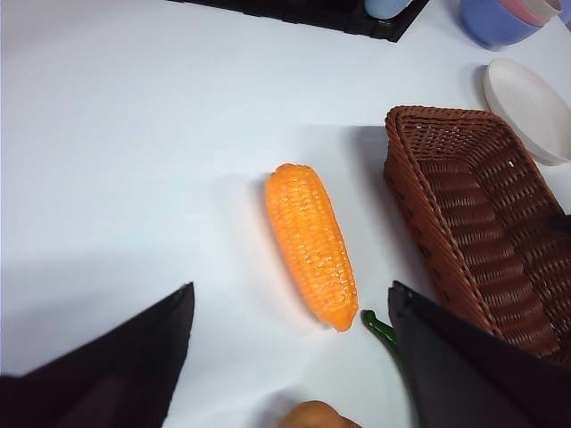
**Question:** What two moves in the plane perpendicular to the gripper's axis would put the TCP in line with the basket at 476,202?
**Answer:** 7.9 inches right, then 2.8 inches down.

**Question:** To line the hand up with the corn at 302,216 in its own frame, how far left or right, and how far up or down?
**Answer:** 0.3 inches right, then 1.5 inches down.

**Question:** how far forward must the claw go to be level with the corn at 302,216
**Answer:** Around 6.8 inches.

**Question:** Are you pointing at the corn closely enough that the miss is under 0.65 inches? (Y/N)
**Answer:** N.

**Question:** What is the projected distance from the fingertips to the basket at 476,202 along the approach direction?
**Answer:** Around 12.1 inches.

